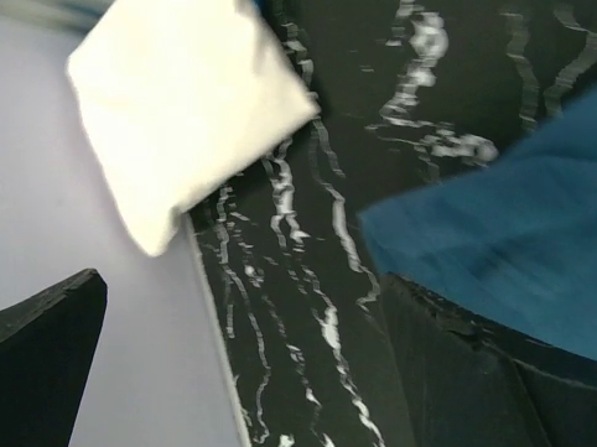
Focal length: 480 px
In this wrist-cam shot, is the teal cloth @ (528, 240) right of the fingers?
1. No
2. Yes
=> 2
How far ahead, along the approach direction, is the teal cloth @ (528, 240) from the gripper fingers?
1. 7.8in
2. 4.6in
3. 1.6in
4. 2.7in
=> 4
